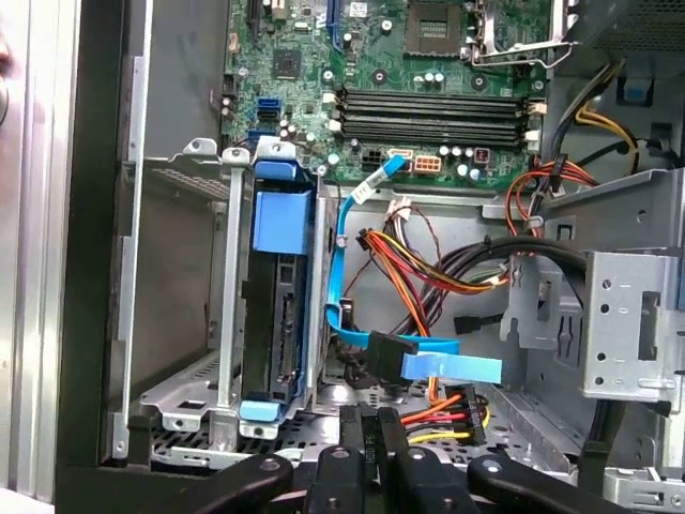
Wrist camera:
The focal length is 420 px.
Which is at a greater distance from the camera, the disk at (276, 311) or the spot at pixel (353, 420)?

The disk at (276, 311) is more distant.

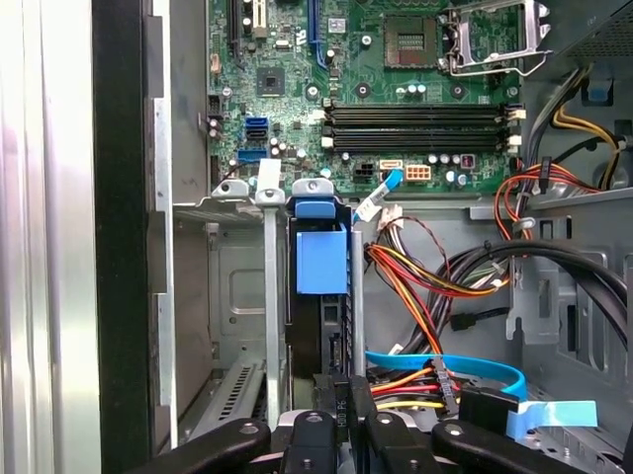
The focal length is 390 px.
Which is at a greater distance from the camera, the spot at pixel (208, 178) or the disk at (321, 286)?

The spot at pixel (208, 178) is more distant.

